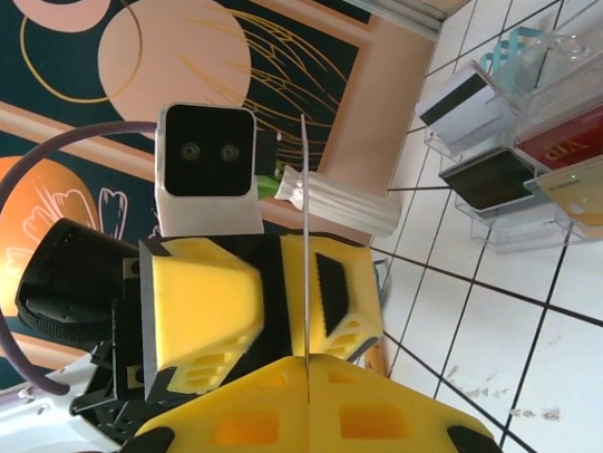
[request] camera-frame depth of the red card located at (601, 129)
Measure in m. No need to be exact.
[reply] Approx. 0.26 metres.
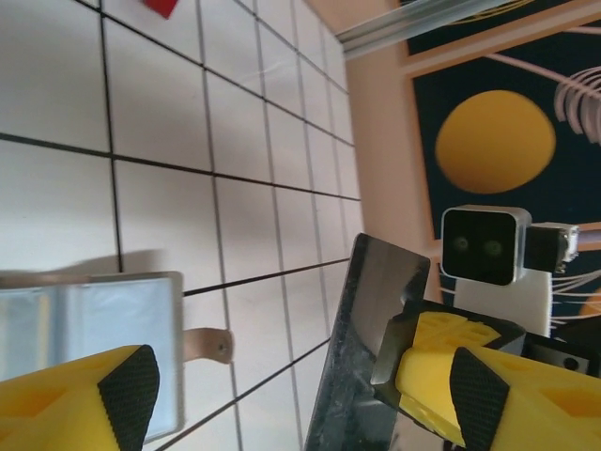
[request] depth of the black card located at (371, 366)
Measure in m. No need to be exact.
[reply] Approx. 0.14 metres.
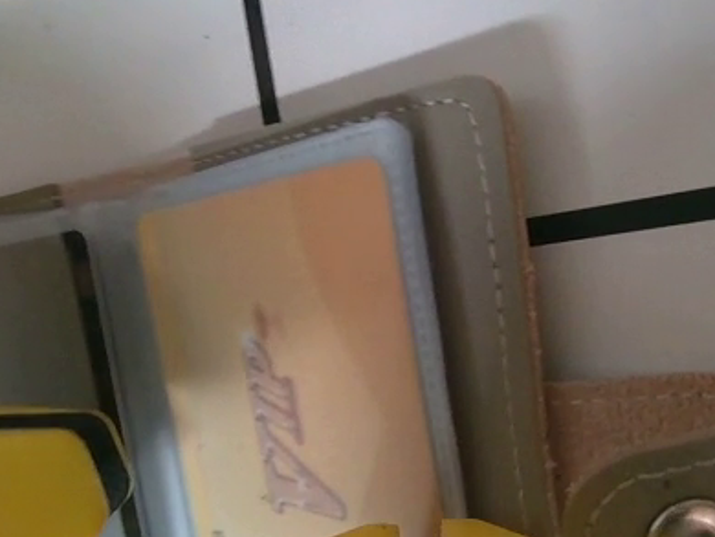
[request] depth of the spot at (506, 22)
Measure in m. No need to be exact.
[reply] Approx. 0.10 metres.
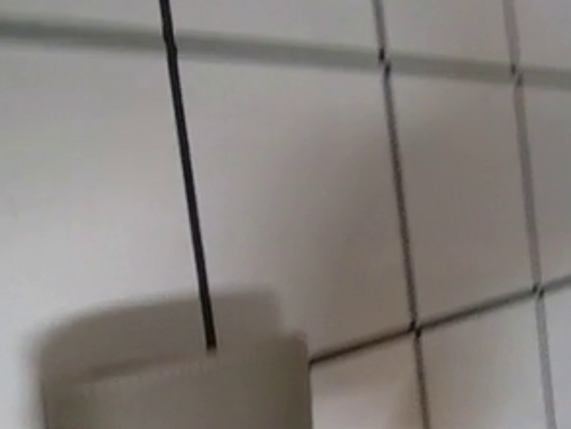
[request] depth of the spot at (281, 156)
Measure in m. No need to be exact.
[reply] Approx. 0.25 metres.
